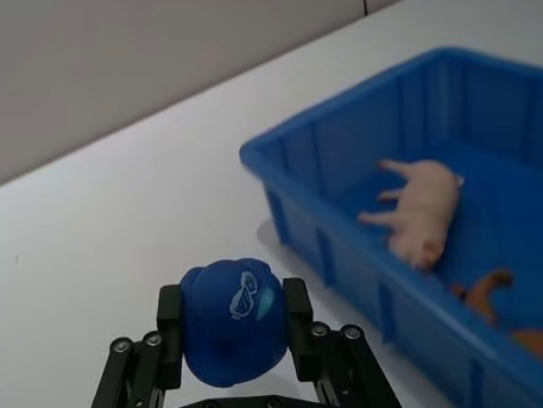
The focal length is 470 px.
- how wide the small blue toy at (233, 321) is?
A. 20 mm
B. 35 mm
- B
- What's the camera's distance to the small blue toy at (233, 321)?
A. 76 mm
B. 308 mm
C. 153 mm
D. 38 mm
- C
